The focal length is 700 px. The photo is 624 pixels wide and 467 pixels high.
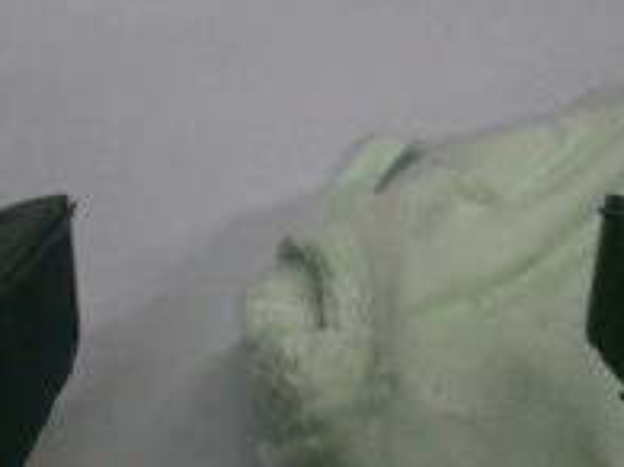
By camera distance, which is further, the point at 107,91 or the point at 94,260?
the point at 107,91

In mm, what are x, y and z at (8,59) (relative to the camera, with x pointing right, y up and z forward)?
(-68, 39, 148)

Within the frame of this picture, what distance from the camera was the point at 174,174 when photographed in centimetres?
14.5

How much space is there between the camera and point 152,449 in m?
0.114

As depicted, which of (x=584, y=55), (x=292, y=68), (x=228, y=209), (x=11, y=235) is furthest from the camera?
(x=584, y=55)

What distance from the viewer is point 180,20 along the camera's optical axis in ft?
0.558

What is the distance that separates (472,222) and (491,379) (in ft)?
0.112

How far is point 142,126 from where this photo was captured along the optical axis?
14.9 centimetres

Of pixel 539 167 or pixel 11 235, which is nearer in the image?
pixel 11 235

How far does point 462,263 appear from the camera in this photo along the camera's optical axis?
0.132 meters

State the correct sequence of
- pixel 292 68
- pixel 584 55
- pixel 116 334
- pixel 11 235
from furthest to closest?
pixel 584 55 > pixel 292 68 > pixel 116 334 > pixel 11 235

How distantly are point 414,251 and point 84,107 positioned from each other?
0.077 m

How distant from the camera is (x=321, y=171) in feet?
0.515

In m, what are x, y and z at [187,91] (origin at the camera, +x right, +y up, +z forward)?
(-0.029, 0.033, 0.158)

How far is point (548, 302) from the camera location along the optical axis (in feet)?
0.454

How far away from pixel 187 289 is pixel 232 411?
24mm

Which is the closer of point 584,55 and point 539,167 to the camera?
point 539,167

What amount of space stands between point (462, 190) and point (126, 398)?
2.99 inches

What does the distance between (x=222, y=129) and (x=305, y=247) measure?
0.065 m

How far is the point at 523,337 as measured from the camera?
0.422 ft

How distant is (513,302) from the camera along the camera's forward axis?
5.33 inches

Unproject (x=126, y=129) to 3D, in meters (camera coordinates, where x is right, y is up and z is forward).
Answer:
(-0.040, 0.023, 0.147)

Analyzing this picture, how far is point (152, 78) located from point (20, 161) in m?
0.038
